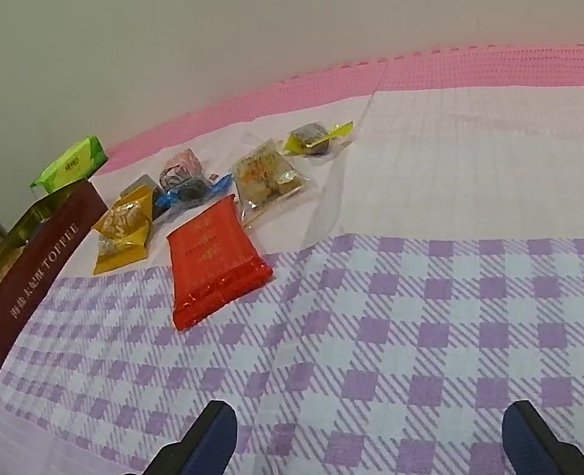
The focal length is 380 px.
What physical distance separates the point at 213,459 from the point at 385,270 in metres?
0.121

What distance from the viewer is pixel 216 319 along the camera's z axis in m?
0.200

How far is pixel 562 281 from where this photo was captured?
0.137 metres

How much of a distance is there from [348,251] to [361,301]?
36mm

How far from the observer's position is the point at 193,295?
20.9cm

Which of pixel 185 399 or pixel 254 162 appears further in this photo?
pixel 254 162

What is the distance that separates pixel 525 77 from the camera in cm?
32.5

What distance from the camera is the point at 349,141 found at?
0.308 metres

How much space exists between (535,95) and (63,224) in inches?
19.17

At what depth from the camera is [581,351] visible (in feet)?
0.361

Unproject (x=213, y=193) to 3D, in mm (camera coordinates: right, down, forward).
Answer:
(-66, -38, 314)

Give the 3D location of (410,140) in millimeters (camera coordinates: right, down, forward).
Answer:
(88, -77, 278)

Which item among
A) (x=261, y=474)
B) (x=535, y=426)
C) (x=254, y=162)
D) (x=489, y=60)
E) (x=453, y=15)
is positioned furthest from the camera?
(x=453, y=15)

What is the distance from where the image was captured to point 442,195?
0.212 metres

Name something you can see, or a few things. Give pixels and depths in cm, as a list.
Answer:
- tabletop (495, 315): 13.9 cm

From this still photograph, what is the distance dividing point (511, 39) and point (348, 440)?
530 mm

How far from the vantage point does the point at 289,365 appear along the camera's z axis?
157 millimetres

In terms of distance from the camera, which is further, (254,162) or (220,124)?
(220,124)
